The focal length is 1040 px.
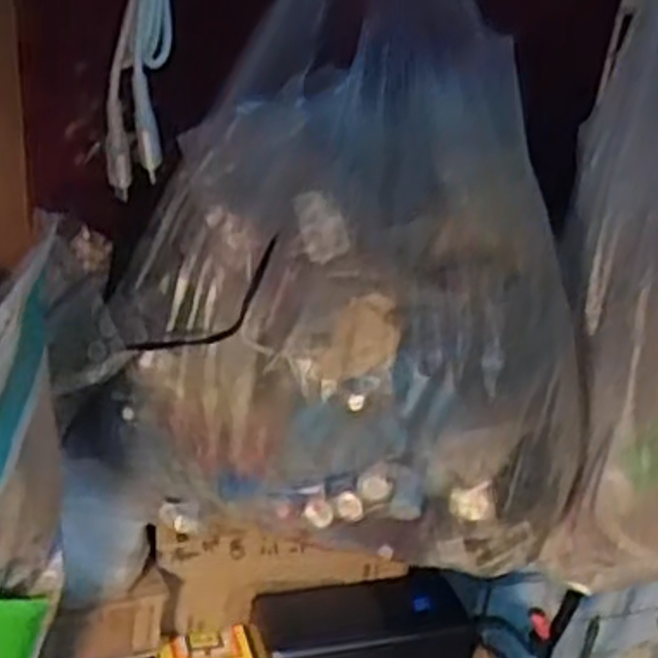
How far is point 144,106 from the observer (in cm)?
48.4

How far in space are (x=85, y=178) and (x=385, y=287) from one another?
0.207 meters

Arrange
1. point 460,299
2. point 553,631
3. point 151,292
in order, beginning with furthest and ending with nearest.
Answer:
point 553,631 > point 151,292 > point 460,299

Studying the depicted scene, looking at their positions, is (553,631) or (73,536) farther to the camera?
(553,631)

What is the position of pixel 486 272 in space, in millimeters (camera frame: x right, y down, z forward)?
(72, -26, 477)

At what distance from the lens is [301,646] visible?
60.0 cm

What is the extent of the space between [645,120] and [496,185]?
0.116m

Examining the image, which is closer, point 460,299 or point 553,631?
point 460,299

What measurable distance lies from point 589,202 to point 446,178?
130mm

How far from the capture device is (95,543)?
0.572 meters

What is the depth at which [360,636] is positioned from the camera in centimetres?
61.3

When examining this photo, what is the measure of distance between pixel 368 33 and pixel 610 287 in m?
0.189

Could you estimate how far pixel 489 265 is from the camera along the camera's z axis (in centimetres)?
47.8

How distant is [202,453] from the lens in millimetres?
510

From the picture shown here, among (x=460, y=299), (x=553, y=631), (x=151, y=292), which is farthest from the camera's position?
(x=553, y=631)

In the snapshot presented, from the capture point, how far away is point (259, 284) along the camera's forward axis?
466 millimetres

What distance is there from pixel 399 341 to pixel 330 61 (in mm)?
171

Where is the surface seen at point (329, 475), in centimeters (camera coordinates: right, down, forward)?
(0.0, 6.8, 47.9)

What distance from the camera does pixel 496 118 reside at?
1.586ft

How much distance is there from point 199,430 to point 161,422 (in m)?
0.030

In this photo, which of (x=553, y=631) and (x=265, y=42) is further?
(x=553, y=631)

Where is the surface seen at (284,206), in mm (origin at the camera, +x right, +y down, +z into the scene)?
(-20, -55, 474)

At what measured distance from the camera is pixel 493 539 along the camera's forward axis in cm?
49.4
